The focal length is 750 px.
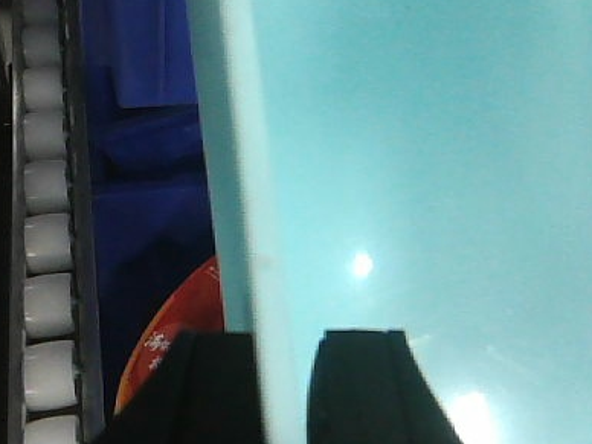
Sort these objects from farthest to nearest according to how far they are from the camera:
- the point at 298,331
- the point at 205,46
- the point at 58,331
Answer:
1. the point at 58,331
2. the point at 298,331
3. the point at 205,46

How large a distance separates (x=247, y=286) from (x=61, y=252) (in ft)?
1.029

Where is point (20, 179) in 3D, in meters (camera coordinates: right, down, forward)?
(-0.157, -0.024, 0.426)

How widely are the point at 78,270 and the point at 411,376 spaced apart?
1.091 feet

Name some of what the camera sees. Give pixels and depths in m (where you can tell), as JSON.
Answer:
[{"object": "roller track", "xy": [48, 249], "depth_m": 0.406}, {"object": "red packet", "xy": [160, 347]}, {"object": "blue bin", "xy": [493, 141], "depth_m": 0.217}]

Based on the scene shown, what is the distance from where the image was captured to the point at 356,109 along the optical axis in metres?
0.214

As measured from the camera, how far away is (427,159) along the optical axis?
0.214 m

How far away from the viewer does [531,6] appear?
0.223m

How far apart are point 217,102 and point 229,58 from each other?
18 millimetres

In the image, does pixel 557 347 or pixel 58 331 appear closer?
pixel 557 347

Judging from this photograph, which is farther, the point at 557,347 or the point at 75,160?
the point at 75,160

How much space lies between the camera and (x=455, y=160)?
21.5 cm

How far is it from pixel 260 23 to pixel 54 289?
233mm

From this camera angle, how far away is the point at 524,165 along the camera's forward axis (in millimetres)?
218

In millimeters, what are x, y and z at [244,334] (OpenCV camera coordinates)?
(-7, 16, 107)

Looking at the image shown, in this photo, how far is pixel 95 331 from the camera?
0.385 metres

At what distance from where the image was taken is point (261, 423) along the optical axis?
0.091 metres

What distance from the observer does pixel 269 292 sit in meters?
0.107
